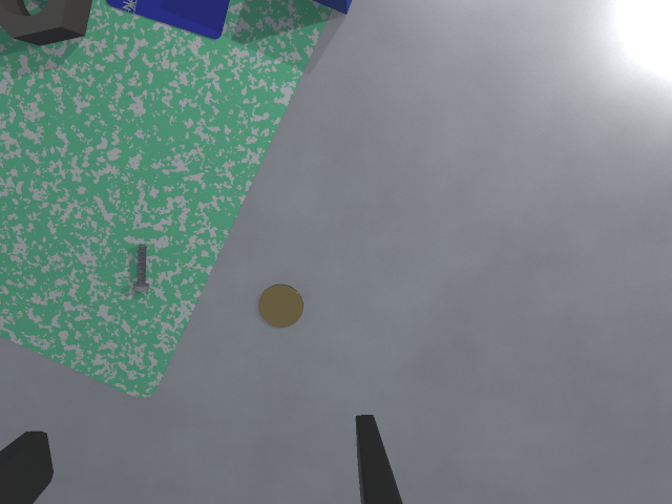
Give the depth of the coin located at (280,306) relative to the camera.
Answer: 25.9cm, roughly.
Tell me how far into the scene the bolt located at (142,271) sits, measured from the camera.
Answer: Roughly 25.3cm.
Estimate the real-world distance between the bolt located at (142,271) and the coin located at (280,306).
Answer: Straight line: 7.1cm.
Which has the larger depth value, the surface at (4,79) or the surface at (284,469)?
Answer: That would be the surface at (284,469).
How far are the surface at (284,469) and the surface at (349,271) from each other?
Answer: 12.1cm
